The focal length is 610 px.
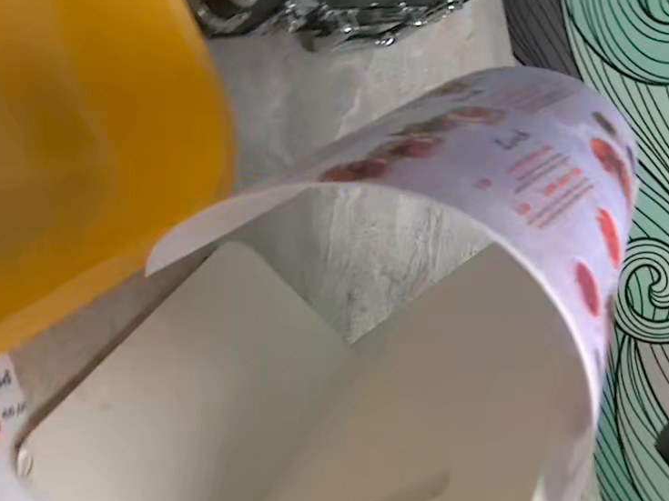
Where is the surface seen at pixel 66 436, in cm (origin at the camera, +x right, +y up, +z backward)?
(-10.3, -7.0, -26.7)

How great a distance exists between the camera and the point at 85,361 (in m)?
0.28

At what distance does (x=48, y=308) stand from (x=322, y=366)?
188mm

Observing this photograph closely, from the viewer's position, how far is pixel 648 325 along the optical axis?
0.63 metres

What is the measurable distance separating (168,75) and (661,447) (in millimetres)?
252

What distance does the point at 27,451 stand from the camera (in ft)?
0.84

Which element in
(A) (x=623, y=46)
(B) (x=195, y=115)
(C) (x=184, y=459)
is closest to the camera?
(B) (x=195, y=115)

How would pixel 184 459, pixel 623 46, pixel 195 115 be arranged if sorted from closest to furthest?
pixel 195 115 → pixel 184 459 → pixel 623 46

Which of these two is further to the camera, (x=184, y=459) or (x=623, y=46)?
(x=623, y=46)

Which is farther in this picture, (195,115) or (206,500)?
(206,500)

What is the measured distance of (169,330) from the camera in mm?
309

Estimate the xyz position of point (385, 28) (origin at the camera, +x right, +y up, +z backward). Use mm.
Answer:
(42, 157, -467)

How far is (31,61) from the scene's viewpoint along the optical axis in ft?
0.96

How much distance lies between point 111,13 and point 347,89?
19.7 cm

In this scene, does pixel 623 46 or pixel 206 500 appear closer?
pixel 206 500

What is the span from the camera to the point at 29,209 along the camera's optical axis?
279 millimetres

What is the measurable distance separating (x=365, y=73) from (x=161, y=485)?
1.000 feet

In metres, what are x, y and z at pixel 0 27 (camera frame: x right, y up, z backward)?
(-0.136, 0.088, -0.290)

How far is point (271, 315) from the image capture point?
353 millimetres

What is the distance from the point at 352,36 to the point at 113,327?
25.6 centimetres

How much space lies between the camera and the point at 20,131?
284 mm

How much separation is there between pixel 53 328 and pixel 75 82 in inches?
4.09

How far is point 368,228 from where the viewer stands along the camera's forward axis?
0.43m
